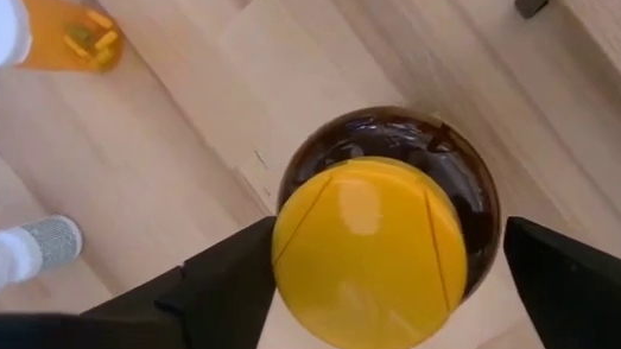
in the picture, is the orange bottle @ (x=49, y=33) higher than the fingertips yes
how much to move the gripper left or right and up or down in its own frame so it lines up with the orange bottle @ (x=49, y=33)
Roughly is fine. 173 millimeters to the left / 50 millimeters up
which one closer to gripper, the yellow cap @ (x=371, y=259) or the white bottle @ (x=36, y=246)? the yellow cap
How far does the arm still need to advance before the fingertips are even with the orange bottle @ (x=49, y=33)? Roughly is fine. 112 millimeters
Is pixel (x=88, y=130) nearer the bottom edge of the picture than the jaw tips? no
